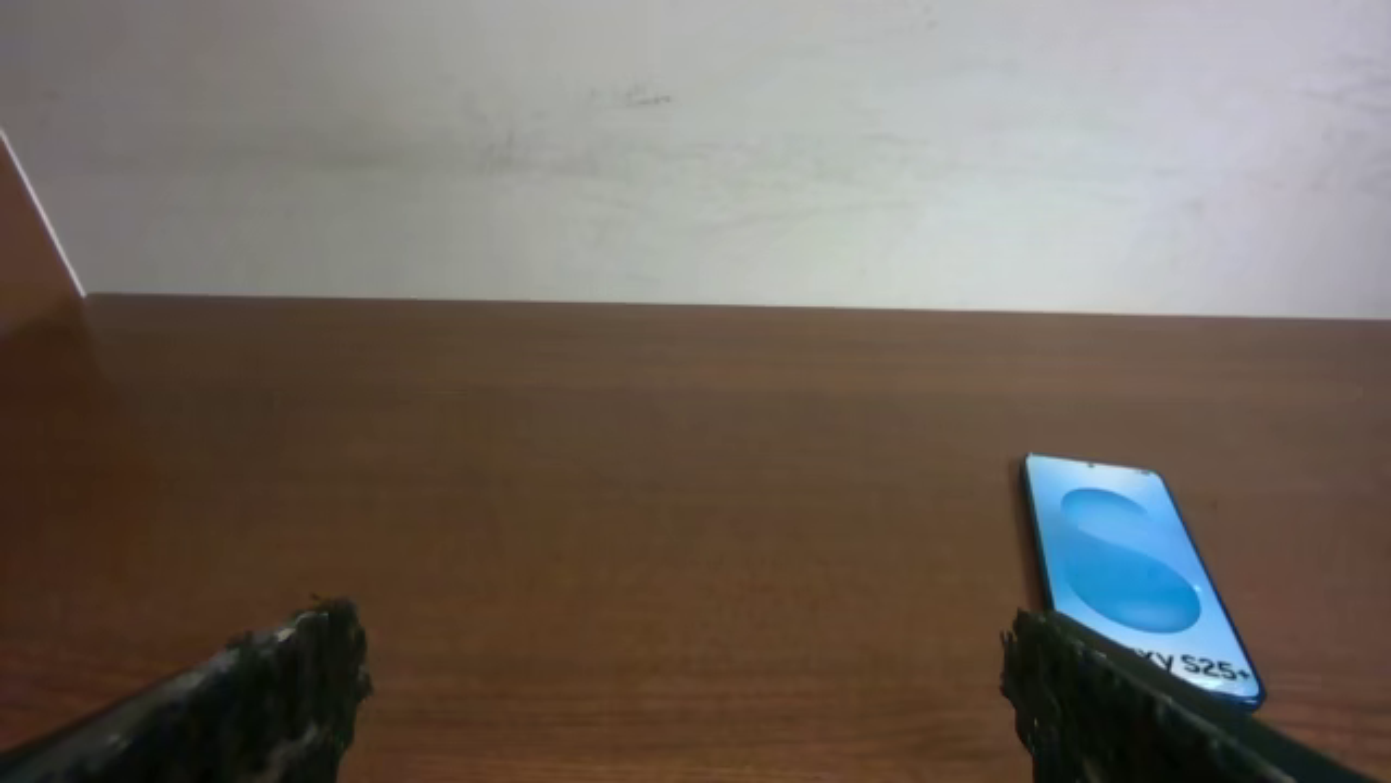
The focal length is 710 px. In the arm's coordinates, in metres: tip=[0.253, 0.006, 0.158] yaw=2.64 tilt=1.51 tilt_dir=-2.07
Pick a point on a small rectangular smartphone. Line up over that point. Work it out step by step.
Small rectangular smartphone: at (1126, 583)
Where the gripper would land: below the picture
Error right in the picture ≈ 0.203 m
Error up in the picture ≈ 0.180 m
Picture right, in the arm's axes = (cos(yaw), sin(yaw)) = (cos(2.64), sin(2.64)) = (-0.877, 0.481)
Picture up, in the arm's axes = (-sin(yaw), cos(yaw)) = (-0.481, -0.877)
Move = error right × picture right + error up × picture up = 0.203 × (-0.877, 0.481) + 0.180 × (-0.481, -0.877) = (-0.265, -0.060) m
Target = tip + move = (0.253, 0.006) + (-0.265, -0.060) = (-0.012, -0.054) m
Length of the move = √((-0.265)² + (-0.060)²) = 0.272 m
Lined up already (within 0.02 m)? 0.272 ≥ 0.02, so no
